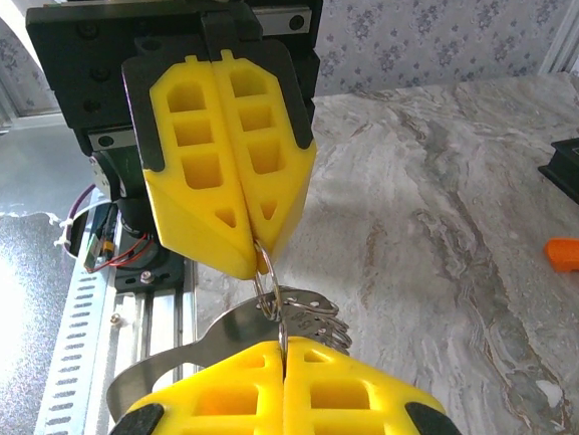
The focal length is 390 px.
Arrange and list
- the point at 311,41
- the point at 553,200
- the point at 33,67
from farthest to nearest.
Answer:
the point at 33,67 > the point at 553,200 > the point at 311,41

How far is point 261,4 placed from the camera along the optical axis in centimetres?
14.6

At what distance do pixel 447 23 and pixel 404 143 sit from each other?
0.284 metres

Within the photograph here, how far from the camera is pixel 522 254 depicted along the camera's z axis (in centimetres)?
43.5

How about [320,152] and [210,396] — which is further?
[320,152]

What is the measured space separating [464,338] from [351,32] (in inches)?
20.89

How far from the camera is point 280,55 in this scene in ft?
0.411

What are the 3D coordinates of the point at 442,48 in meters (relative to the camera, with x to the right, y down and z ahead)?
(0.284, -0.315, 0.729)

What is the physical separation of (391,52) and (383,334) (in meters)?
0.544

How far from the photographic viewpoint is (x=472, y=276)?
414 mm

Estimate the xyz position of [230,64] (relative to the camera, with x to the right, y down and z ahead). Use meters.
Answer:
(-0.018, -0.047, 0.119)

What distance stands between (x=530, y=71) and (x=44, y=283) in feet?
3.048

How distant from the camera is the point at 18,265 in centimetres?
42.3

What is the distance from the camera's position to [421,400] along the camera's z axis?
0.066m

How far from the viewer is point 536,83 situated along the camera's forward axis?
0.713m

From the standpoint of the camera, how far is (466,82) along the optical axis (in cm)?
71.7

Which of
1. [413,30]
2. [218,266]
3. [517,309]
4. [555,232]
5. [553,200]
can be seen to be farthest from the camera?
[413,30]

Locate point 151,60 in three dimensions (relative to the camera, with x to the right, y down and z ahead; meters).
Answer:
(-0.042, -0.047, 0.116)

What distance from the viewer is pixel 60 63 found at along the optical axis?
0.401 ft

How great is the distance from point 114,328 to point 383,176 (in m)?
0.371

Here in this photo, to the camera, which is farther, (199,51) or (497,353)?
(497,353)

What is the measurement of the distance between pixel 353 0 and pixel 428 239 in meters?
0.426

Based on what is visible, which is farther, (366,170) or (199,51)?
(366,170)
